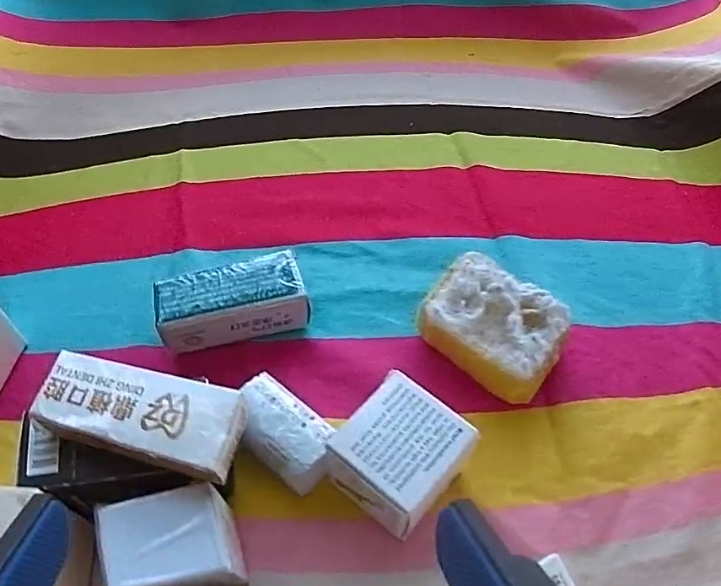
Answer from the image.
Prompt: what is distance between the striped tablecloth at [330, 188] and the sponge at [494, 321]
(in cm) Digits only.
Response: 14.7

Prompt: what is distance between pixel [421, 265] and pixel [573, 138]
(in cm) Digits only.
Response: 19.8

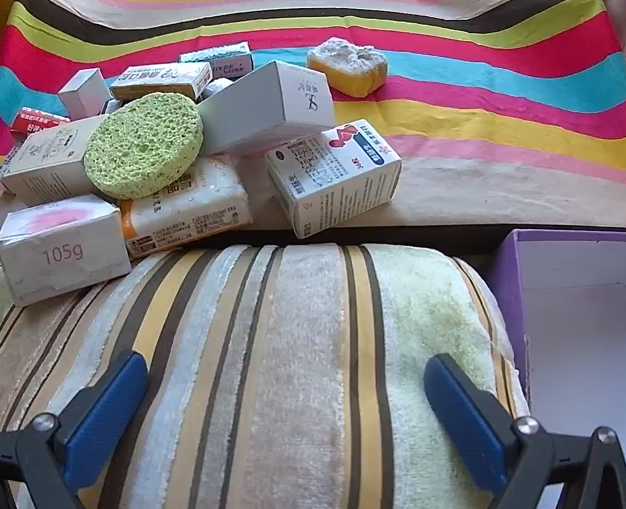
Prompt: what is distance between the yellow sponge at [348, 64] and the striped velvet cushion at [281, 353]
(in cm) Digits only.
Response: 23.9

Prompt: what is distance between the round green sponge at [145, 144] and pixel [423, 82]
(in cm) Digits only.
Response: 25.7

